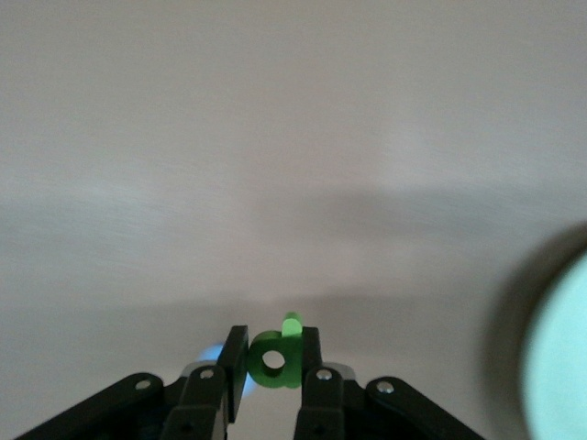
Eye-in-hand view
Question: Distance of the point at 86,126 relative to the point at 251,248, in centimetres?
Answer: 12.3 centimetres.

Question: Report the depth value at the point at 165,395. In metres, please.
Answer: 0.112 metres.

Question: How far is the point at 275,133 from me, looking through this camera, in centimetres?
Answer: 21.7 centimetres.

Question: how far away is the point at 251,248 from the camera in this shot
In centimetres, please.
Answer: 21.8 centimetres.

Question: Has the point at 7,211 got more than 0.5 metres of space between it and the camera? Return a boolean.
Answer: False

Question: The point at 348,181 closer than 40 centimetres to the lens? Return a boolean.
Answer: True

